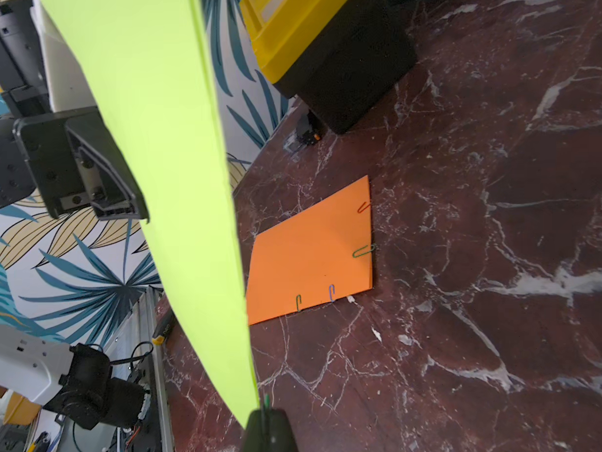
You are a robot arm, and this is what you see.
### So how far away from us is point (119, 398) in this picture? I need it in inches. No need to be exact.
The depth is 19 inches.

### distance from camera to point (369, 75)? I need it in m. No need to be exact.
About 0.47 meters from the camera.

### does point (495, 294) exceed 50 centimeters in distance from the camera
no

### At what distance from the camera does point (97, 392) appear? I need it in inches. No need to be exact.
I'd estimate 17 inches.

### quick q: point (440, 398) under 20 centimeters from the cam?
no

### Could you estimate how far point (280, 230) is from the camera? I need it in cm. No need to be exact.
51 centimeters or so.

